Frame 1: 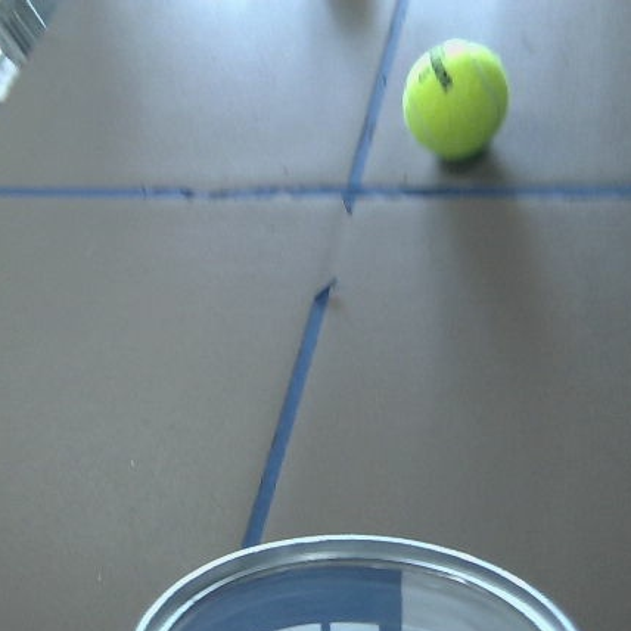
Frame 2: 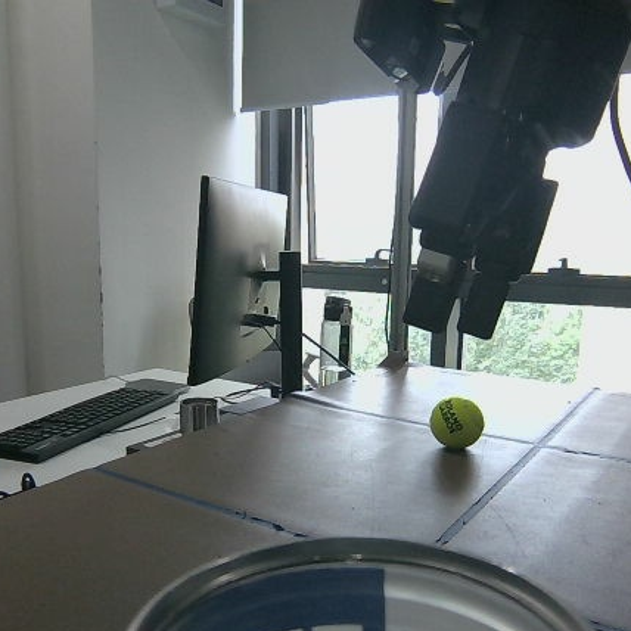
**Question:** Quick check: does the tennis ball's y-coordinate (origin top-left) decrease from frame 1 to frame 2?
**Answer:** no

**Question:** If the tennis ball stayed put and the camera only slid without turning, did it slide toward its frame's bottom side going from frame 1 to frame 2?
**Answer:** no

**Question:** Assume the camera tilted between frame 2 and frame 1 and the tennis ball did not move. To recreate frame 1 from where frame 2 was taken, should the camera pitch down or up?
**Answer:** down

